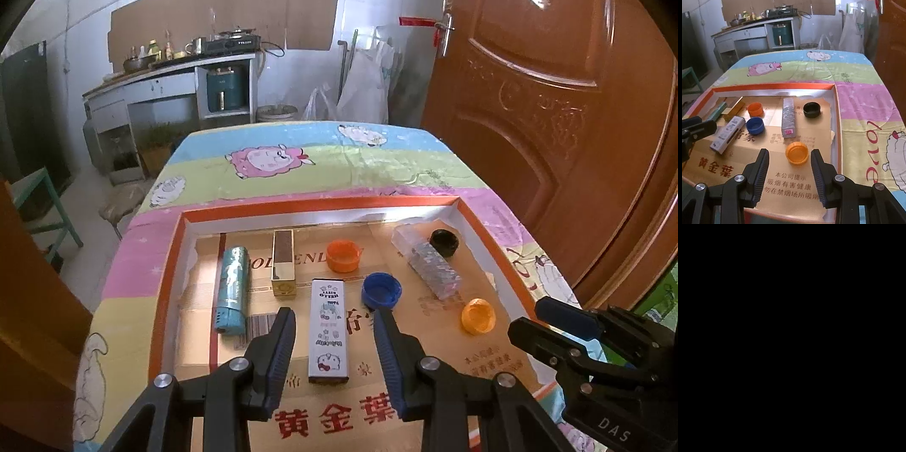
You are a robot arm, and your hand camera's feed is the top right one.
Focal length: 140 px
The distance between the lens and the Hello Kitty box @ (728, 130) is 20.9 centimetres.
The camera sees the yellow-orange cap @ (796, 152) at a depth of 17.4 centimetres.
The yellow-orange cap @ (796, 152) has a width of 3.0 centimetres.
